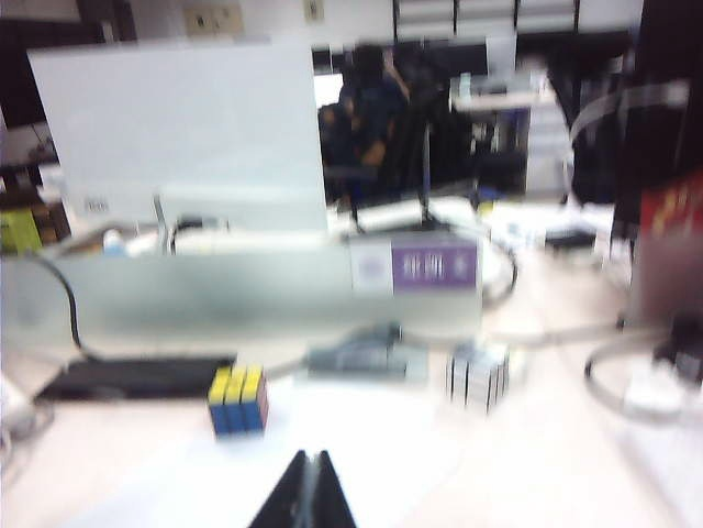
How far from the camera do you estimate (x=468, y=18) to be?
4.843 m

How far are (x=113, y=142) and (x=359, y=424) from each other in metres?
0.654

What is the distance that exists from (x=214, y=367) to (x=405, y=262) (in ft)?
1.009

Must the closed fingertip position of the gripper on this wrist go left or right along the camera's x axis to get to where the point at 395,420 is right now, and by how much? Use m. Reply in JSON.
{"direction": "right", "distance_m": 0.054}

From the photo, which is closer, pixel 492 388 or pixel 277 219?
pixel 492 388

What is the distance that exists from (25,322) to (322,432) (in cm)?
55.0

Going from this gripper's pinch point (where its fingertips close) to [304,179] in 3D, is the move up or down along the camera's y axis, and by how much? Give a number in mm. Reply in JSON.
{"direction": "up", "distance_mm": 171}

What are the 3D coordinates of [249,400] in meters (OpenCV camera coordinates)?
(-0.121, 0.156, 0.563)

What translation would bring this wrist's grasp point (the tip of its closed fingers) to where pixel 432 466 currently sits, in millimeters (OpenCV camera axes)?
(86, 175, 425)

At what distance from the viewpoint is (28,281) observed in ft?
2.521

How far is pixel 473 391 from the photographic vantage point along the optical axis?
1.945 feet

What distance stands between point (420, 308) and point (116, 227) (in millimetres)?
847

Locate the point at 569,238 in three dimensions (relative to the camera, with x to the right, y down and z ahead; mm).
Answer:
(401, -46, 950)

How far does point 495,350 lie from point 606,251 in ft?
1.610

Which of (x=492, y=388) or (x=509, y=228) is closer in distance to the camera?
(x=492, y=388)

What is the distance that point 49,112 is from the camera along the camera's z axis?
0.895m

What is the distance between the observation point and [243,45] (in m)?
0.746

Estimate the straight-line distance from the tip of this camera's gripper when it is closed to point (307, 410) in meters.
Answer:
0.545

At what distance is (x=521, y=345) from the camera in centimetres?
71.7

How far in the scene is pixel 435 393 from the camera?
632 mm

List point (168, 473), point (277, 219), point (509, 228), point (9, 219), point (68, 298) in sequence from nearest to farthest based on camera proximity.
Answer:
point (168, 473), point (68, 298), point (277, 219), point (9, 219), point (509, 228)

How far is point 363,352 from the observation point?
0.664 meters

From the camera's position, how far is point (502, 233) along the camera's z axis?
1132mm

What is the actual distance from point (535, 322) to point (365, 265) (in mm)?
286

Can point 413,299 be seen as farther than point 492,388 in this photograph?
Yes

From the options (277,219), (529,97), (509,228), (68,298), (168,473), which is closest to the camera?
(168,473)

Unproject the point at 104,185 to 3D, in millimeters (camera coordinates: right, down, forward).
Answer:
(-465, -142, 923)
